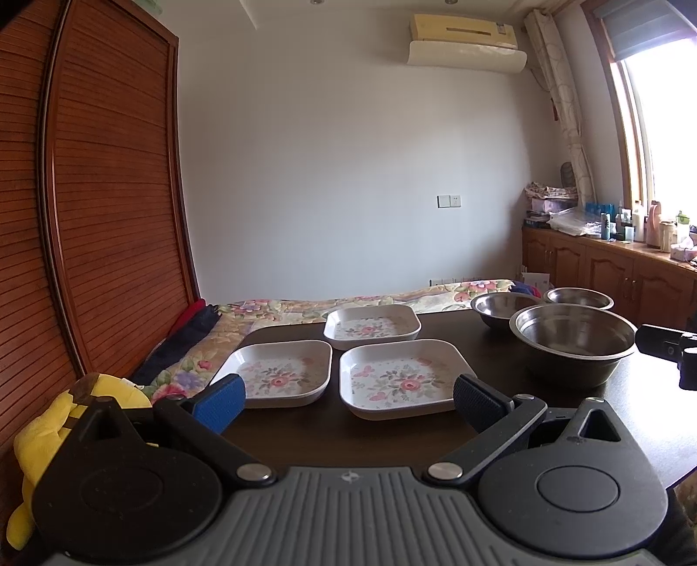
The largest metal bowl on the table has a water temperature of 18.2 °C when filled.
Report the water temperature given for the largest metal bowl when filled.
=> The water temperature given for the largest metal bowl is 18.2 °C.
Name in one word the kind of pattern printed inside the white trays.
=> Floral
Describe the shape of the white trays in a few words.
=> Rectangular with rounded corners
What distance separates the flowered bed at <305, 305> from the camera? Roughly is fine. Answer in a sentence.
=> In this image, the depth of the flowered bed at <305, 305> is roughly 1.6 metres.
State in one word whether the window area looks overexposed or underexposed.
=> Overexposed
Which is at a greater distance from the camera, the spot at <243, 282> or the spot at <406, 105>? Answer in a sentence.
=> Seen from the camera, of the spot at <243, 282> and the spot at <406, 105> the further one is the spot at <243, 282>.
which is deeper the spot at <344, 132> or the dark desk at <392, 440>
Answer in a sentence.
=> From the camera's viewpoint, the farther of the spot at <344, 132> and the dark desk at <392, 440> is the spot at <344, 132>.
